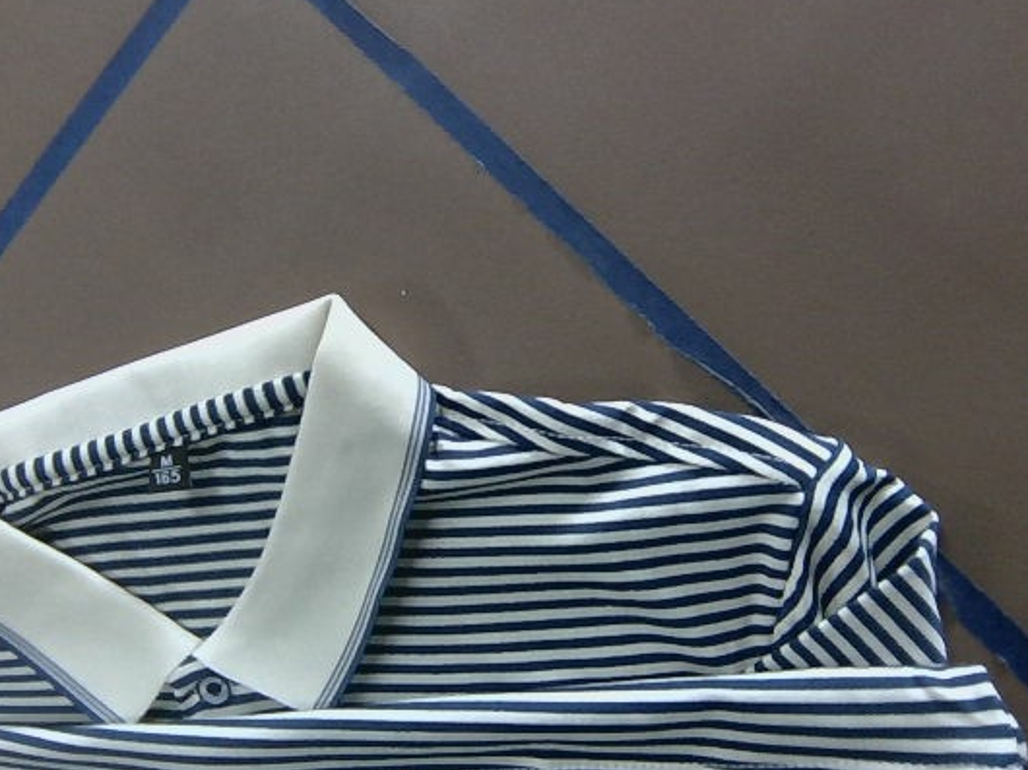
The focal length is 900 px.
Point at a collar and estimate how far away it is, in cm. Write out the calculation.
Location: (289, 641)
Endpoints: (136, 361), (247, 686)
Size in pixels = sqrt((247 - 136)^2 + (686 - 361)^2) = 343 px
True size: about 10.9 cm
Distance from the camera = focal length * true size / size in pixels = 900 * 10.9 / 343 = 28.6 cm
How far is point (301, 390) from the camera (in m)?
0.273
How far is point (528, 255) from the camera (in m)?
0.266
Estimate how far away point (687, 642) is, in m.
0.256
